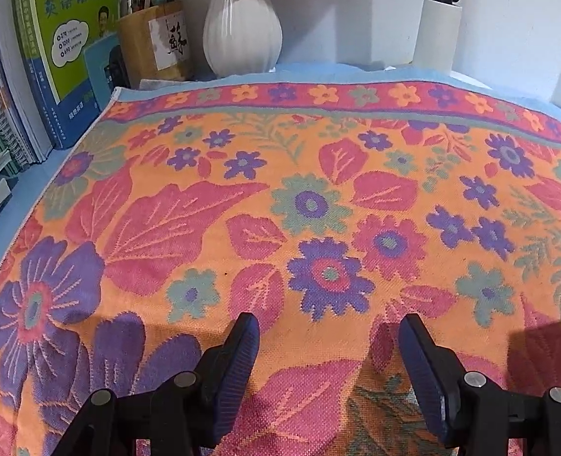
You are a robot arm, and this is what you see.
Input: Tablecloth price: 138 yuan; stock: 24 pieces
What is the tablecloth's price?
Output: The tablecloth's price is 138 yuan.
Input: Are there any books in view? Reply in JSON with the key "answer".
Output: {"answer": "yes"}
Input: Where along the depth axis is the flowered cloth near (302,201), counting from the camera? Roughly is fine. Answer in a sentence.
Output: From the look of it, the flowered cloth near (302,201) is 174 millimeters from the camera.
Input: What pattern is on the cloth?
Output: The cloth has a pattern of colorful flowers and leaves on an orange background.
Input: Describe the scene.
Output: A brightly colored floral cloth is spread over a light blue surface, with two dark gripper fingers at the bottom of the view. Books, a brown holder with a white label and a rounded white object stand at the back, near a pale wall.
